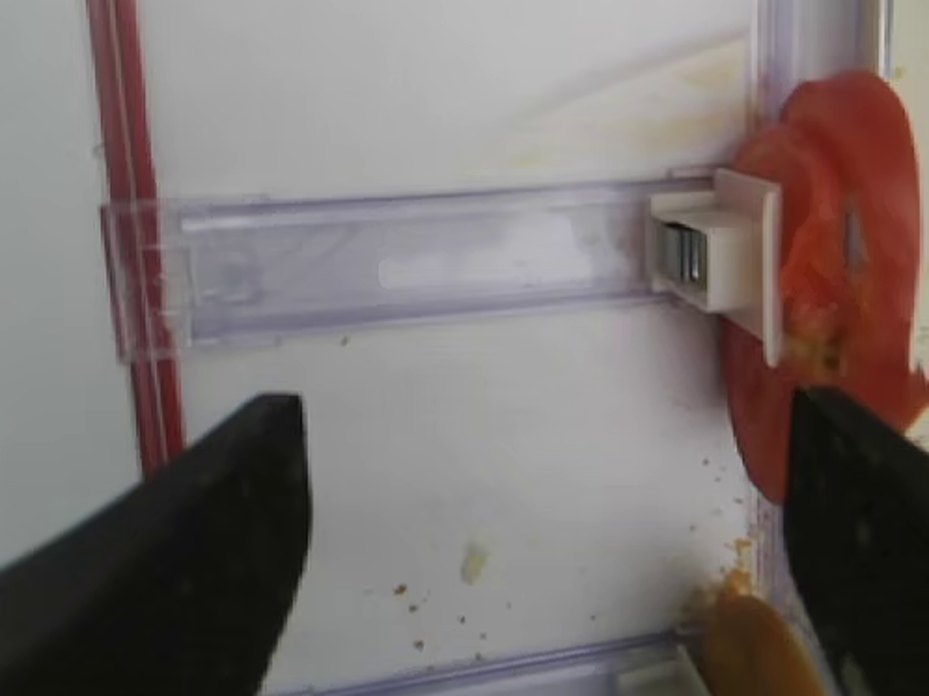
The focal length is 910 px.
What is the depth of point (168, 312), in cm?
22.7
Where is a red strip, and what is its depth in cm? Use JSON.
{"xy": [140, 320], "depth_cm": 22.6}
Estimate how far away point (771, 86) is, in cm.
24.9
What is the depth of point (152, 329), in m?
0.227
